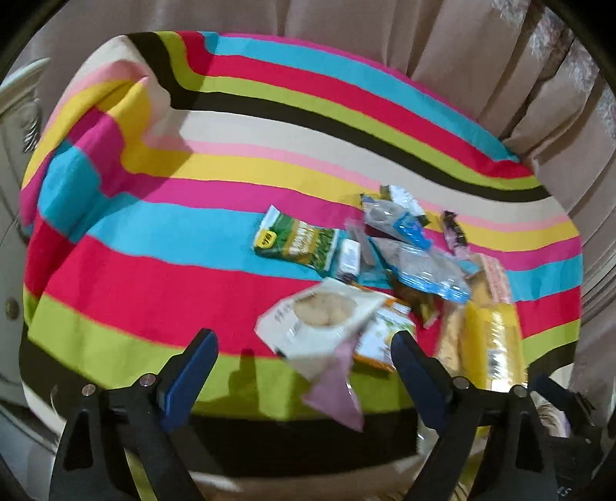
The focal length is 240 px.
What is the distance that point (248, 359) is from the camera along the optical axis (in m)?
0.150

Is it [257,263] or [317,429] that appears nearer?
[317,429]

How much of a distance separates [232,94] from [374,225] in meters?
0.290

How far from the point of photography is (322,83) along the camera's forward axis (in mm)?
324

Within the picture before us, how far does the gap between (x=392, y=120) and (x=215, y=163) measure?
324 millimetres

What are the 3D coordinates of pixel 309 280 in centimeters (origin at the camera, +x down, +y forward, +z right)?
(1.2, 19.7, 0.4)

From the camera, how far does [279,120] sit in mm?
292

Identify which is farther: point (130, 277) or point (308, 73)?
point (308, 73)

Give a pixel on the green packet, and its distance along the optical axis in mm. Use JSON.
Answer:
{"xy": [297, 243], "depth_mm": 197}

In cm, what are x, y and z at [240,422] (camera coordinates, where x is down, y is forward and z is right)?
(9.9, 12.4, -4.0)

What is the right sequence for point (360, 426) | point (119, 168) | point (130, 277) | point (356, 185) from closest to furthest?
point (360, 426), point (130, 277), point (119, 168), point (356, 185)

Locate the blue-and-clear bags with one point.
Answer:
(431, 270)

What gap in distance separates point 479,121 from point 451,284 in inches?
20.31

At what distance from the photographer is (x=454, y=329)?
18.2cm

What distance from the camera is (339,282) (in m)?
0.185

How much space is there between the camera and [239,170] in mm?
248

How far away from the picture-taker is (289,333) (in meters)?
0.139

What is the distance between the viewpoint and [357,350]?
0.143 m

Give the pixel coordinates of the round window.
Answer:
[320, 319]

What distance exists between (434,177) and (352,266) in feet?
1.041

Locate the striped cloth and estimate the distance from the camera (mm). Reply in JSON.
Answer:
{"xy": [154, 292], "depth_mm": 155}
